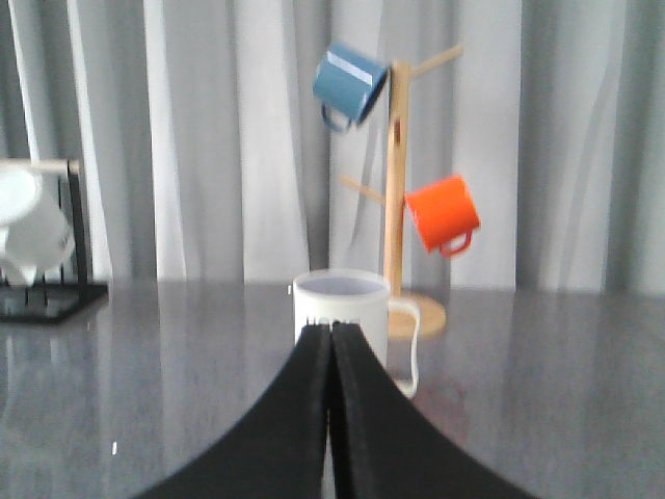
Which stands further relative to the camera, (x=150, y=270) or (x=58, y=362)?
(x=150, y=270)

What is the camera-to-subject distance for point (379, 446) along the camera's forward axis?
0.066 m

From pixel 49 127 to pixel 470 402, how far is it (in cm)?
69.9

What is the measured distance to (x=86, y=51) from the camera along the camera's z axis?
0.724m

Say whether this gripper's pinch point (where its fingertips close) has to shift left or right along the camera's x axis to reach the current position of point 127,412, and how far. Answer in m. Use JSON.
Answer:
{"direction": "left", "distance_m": 0.168}

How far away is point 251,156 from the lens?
0.764 m

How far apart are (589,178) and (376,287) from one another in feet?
1.422

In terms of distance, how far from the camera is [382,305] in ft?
1.351

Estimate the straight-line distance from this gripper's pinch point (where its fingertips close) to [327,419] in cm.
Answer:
3.1

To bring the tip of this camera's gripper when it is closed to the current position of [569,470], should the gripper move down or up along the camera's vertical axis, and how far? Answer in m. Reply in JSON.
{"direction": "down", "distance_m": 0.129}

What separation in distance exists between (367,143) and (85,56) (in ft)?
1.357

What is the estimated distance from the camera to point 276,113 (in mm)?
734

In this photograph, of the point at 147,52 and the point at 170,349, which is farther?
the point at 147,52

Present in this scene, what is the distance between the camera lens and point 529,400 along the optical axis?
1.460 feet

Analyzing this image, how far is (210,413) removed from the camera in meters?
0.421

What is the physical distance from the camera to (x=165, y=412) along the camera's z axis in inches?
16.65

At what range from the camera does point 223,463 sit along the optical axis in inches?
2.52

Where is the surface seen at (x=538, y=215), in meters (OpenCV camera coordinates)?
(0.306, -0.032, 0.750)

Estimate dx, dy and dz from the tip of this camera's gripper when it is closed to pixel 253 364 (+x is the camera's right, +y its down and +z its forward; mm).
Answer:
(-78, 93, 391)

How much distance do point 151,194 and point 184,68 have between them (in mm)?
203

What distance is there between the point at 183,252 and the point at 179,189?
98mm

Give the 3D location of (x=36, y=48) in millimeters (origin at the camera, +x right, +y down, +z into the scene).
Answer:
(-417, -270, 737)

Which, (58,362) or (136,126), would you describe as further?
(136,126)

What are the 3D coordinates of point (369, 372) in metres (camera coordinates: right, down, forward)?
(0.007, 0.023, 0.088)

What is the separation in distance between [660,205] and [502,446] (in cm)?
52.1

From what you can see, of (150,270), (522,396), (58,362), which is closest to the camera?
(522,396)

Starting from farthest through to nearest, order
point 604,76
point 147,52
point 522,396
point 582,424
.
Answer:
point 147,52 > point 604,76 > point 522,396 > point 582,424
